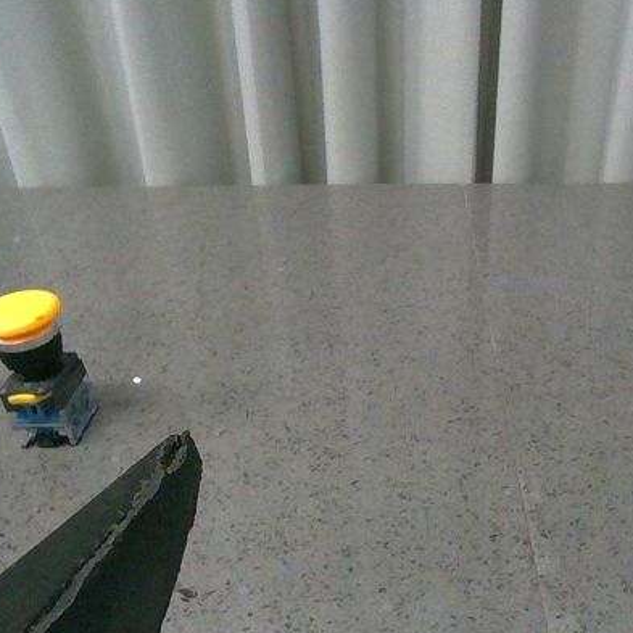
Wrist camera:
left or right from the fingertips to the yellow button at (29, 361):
Left
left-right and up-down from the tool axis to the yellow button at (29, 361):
18.7 cm left, 11.4 cm down
